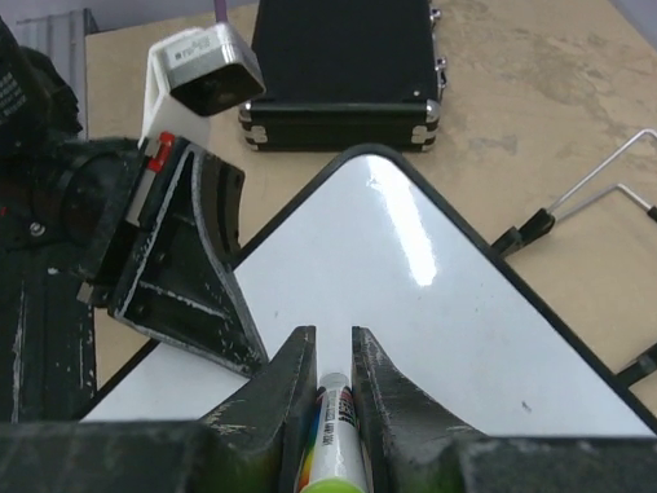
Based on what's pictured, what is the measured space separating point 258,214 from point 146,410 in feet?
0.91

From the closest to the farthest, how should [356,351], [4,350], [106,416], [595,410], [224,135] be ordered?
[356,351]
[595,410]
[106,416]
[4,350]
[224,135]

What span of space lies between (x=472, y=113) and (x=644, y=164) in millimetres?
191

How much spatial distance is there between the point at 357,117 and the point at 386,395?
1.494 feet

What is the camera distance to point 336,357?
252 mm

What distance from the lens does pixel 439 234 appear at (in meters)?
0.25

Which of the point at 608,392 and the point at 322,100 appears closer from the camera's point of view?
the point at 608,392

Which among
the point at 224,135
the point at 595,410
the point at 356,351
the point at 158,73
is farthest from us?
the point at 224,135

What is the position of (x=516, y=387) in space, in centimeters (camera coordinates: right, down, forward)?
(9.1, 6.8, 23.9)

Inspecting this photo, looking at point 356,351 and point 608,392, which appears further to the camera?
point 608,392

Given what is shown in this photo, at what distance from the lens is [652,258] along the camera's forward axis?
0.47m

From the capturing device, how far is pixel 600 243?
48.3 centimetres

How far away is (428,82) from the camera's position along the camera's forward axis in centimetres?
53.2

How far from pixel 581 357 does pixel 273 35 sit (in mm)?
489

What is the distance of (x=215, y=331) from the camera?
0.854 ft

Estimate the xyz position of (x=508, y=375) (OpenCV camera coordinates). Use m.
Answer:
(0.087, 0.062, 0.240)

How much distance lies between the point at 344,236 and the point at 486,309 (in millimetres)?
79

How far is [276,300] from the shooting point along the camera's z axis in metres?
0.26

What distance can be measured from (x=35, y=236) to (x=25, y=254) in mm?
20

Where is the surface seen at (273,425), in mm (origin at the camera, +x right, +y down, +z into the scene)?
(-9, 28, 79)

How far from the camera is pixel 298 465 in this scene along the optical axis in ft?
0.27

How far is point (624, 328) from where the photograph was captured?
434mm

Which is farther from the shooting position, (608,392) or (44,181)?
(44,181)
